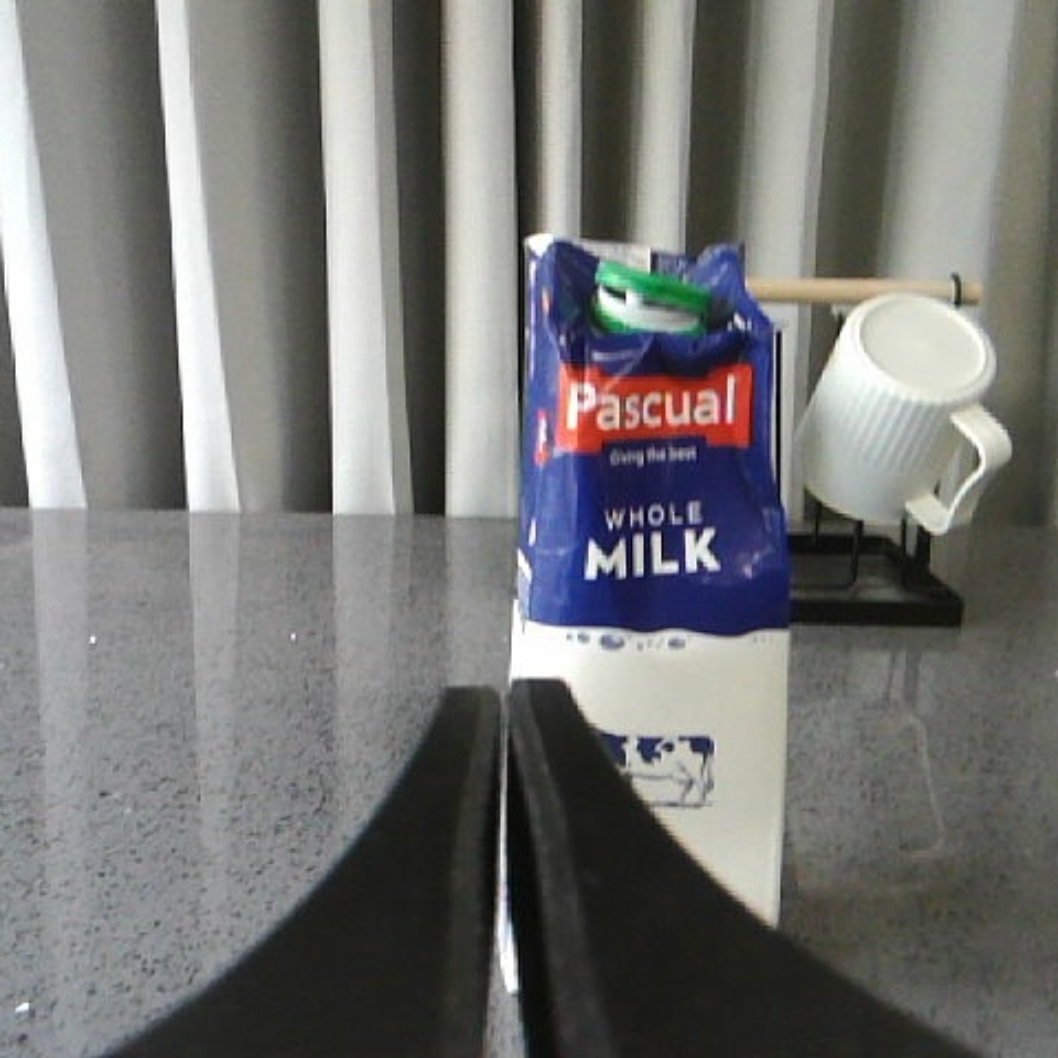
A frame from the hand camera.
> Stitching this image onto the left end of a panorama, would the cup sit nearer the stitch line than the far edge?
yes
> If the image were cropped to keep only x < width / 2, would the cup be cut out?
yes
